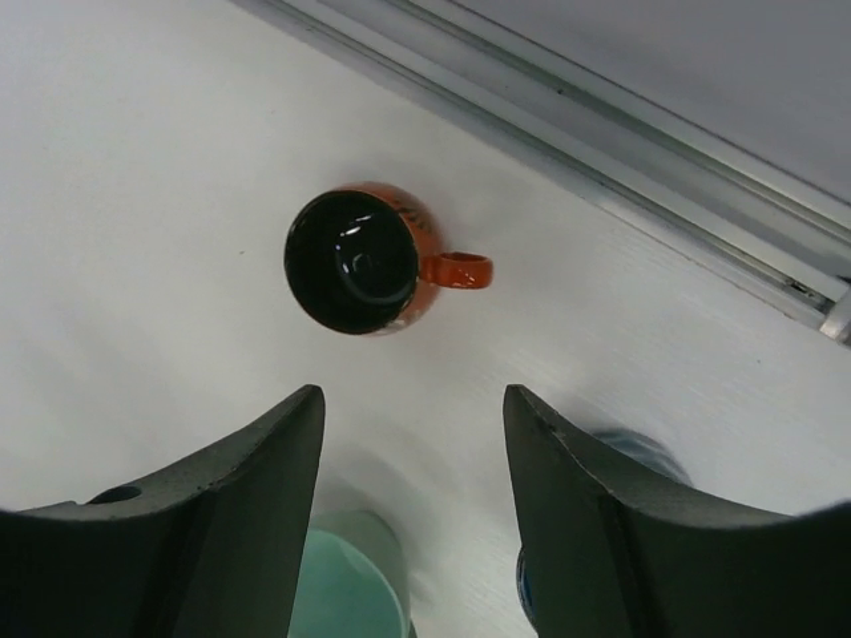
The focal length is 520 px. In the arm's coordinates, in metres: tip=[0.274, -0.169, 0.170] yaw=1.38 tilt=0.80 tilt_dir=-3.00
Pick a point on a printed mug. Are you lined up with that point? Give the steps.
Printed mug: pixel (367, 266)
Spot straight below the gripper: (503, 326)
Gap right in the image ≈ -0.078 m
Gap up in the image ≈ 0.033 m
Image right, in the arm's axes = (cos(yaw), sin(yaw)) = (cos(1.38), sin(1.38)) = (0.190, 0.982)
Image up, in the arm's axes = (-sin(yaw), cos(yaw)) = (-0.982, 0.190)
Move = gap right * image right + gap up * image up = -0.078 * (0.190, 0.982) + 0.033 * (-0.982, 0.190) = (-0.047, -0.070) m
Goal = tip + move = (0.274, -0.169) + (-0.047, -0.070) = (0.227, -0.239) m
Distance to move = sqrt((-0.047)^2 + (-0.070)^2) = 0.084 m
Lined up (within 0.02 m)? 0.084 >= 0.02, so no
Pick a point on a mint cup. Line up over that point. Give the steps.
Mint cup: pixel (353, 594)
Spot straight below the gripper: (503, 326)
Gap right in the image ≈ -0.083 m
Gap up in the image ≈ -0.170 m
Image right, in the arm's axes = (cos(yaw), sin(yaw)) = (cos(1.38), sin(1.38)) = (0.190, 0.982)
Image up, in the arm's axes = (-sin(yaw), cos(yaw)) = (-0.982, 0.190)
Move = gap right * image right + gap up * image up = -0.083 * (0.190, 0.982) + (-0.170) * (-0.982, 0.190) = (0.151, -0.114) m
Goal = tip + move = (0.274, -0.169) + (0.151, -0.114) = (0.425, -0.283) m
Distance to move = sqrt(0.151^2 + (-0.114)^2) = 0.189 m
Lined up before the move (within 0.02 m)? 0.189 >= 0.02, so no
